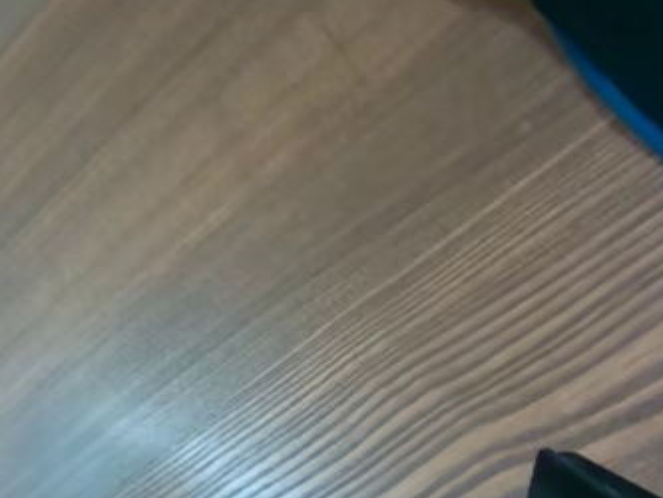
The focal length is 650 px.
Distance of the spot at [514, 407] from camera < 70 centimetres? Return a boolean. true
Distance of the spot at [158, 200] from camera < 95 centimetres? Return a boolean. true
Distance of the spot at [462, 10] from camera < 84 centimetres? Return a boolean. true
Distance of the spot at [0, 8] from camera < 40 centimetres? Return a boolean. false
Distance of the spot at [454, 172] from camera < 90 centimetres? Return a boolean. true
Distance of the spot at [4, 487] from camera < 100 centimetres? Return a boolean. true
